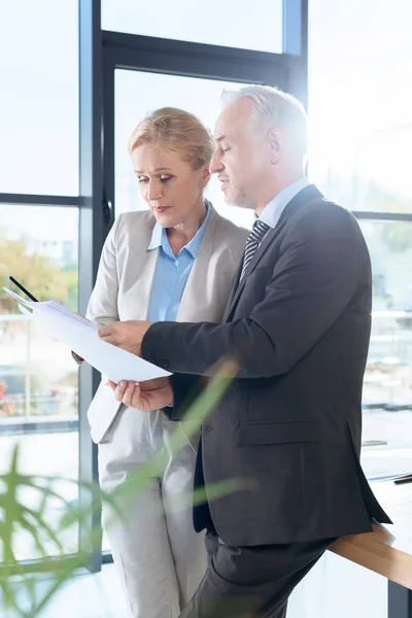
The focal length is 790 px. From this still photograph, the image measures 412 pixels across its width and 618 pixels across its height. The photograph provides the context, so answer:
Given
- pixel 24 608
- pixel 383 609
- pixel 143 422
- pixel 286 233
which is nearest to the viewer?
pixel 24 608

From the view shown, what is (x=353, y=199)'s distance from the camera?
387 cm

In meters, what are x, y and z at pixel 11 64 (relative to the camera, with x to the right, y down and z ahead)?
(-0.79, -1.00, 3.23)

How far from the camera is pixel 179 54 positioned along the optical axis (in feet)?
11.4

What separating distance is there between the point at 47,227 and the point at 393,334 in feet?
5.91

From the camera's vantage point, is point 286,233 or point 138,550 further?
point 138,550

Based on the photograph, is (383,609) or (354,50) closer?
(383,609)

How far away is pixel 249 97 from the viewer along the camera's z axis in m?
1.62

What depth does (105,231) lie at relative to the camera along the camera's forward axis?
3369mm

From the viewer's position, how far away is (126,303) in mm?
1908

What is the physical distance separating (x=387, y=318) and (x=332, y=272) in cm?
270

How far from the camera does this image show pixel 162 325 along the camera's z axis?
1444 mm

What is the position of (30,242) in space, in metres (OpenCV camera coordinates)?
(-0.73, -0.28, 3.30)

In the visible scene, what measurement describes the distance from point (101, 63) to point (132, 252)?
1.61 meters

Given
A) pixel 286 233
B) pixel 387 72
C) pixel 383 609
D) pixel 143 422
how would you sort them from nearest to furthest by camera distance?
1. pixel 286 233
2. pixel 143 422
3. pixel 383 609
4. pixel 387 72

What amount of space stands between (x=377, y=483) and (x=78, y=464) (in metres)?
2.00

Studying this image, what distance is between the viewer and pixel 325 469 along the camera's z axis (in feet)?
4.59

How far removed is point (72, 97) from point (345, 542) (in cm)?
250

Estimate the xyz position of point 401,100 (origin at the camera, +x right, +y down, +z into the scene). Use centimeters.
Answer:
(97, -104, 394)

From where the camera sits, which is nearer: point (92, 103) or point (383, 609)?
point (383, 609)

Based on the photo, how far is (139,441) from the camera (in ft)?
6.11

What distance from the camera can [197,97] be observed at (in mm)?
3594

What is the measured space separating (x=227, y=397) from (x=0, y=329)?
1961 millimetres
